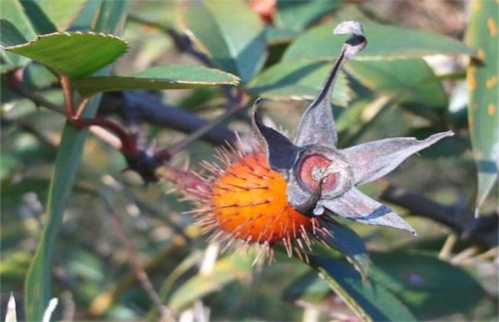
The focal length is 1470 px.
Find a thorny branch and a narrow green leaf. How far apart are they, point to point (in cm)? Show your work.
Thorny branch: pixel (219, 136), depth ~ 37.8 cm
Narrow green leaf: pixel (53, 220), depth ~ 30.0 cm
Difference across the image ~ 3.7 cm
Depth difference = 37.8 - 30.0 = 7.8 cm
Total distance = sqrt(difference across the image**2 + depth difference**2) = sqrt(3.7**2 + 7.8**2) = 8.6 cm
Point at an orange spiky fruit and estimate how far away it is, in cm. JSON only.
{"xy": [248, 203], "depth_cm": 28.7}
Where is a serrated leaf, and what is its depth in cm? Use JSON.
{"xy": [376, 43], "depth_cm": 34.5}
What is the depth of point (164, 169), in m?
0.329
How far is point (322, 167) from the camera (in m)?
0.273
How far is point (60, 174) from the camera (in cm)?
30.2
